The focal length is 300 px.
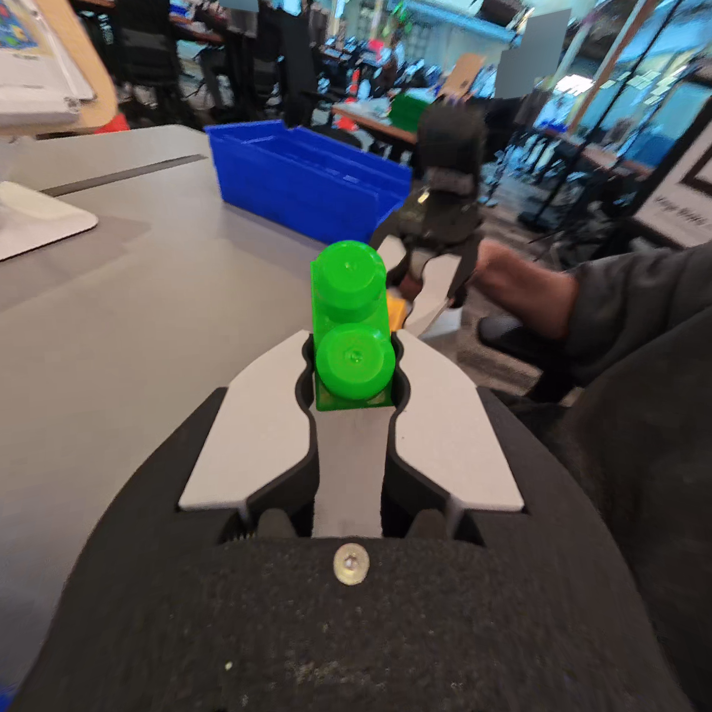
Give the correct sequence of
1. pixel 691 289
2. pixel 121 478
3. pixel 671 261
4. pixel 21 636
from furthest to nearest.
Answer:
pixel 671 261, pixel 691 289, pixel 121 478, pixel 21 636

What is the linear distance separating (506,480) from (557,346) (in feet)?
1.52

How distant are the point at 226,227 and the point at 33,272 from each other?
0.23 metres

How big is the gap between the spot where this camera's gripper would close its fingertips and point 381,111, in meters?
2.17

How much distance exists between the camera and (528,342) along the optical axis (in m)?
0.46

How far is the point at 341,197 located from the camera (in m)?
0.43

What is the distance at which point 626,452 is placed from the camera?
26.8 centimetres

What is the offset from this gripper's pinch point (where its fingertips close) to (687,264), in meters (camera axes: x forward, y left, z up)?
(0.172, -0.351, 0.087)

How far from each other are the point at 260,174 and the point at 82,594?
0.52 m

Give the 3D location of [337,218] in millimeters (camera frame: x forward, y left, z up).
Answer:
(451, 28, 208)

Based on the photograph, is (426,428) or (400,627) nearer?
(400,627)

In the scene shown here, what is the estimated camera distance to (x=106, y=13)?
6.381 ft

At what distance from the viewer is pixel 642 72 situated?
442.7 centimetres

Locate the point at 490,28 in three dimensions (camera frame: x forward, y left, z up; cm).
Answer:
(461.0, -208.0, 505.0)

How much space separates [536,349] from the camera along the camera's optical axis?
1.499ft

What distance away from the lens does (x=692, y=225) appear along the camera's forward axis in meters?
0.50

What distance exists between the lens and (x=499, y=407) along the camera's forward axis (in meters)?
0.09

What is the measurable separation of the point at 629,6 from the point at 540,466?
788.2 centimetres

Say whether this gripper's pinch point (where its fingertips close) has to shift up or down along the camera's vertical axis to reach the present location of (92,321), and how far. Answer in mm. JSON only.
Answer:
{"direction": "up", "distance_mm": 23}

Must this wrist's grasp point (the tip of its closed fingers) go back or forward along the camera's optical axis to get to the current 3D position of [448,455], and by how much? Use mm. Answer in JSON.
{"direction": "back", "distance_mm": 72}

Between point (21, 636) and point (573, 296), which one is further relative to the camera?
point (573, 296)

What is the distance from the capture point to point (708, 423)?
0.22 metres

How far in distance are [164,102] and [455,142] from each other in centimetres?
363.0

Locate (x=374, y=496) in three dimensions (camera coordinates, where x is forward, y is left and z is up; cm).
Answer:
(23.1, -1.5, -10.9)

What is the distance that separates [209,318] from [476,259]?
0.27m

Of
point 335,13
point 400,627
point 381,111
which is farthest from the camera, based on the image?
point 335,13

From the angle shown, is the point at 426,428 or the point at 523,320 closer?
the point at 426,428
